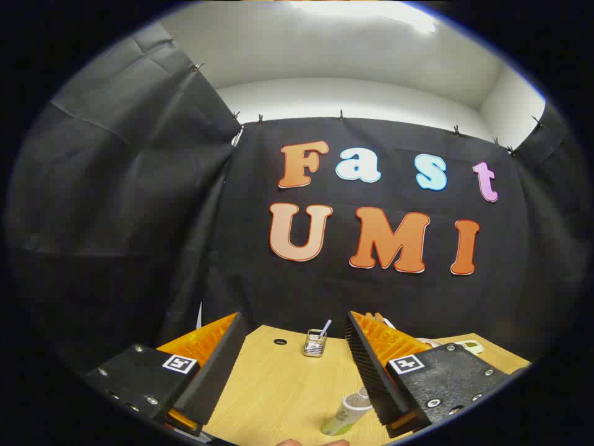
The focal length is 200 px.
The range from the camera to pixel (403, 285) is 0.786 metres.
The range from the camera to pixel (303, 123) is 1.240 metres.
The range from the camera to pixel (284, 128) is 1.255 metres.
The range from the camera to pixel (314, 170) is 1.073 metres.
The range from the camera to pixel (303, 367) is 0.472 metres.
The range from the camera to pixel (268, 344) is 0.646 metres.
